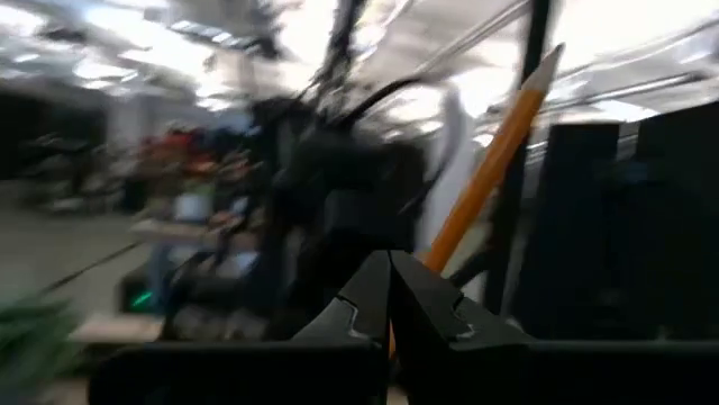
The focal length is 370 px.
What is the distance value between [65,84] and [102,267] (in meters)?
2.39

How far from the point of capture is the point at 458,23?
380.9 centimetres

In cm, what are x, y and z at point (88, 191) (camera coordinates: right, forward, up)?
(-329.1, 432.5, 16.3)

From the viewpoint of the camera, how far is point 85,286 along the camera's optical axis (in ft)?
9.36

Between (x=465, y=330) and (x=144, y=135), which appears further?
(x=144, y=135)

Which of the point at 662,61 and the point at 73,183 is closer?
the point at 662,61

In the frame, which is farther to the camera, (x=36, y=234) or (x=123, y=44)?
(x=123, y=44)

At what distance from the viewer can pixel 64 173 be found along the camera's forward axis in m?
4.27

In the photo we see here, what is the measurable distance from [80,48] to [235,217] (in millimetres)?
4092

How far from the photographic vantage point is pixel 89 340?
0.56 meters

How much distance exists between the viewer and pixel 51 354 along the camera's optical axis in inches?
15.80

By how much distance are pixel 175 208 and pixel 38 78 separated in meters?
3.92

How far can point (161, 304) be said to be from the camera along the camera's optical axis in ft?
5.23

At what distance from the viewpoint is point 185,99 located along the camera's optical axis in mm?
4336

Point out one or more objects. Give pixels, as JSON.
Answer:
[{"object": "thin orange pencil", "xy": [493, 146]}]

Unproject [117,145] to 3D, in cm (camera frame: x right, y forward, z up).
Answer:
(-293.5, 432.4, 71.6)

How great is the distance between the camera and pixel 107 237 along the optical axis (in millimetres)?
4007

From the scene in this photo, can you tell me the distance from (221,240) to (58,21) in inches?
172.78
